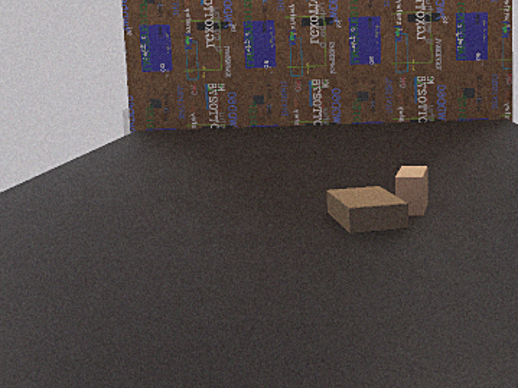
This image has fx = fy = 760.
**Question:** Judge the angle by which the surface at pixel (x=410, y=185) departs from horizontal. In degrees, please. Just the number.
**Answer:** 89

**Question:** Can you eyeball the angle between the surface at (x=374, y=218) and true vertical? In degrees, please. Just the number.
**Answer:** 0

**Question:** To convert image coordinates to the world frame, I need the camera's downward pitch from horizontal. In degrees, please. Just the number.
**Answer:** 11

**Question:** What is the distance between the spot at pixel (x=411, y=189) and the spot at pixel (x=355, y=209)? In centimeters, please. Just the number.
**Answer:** 9

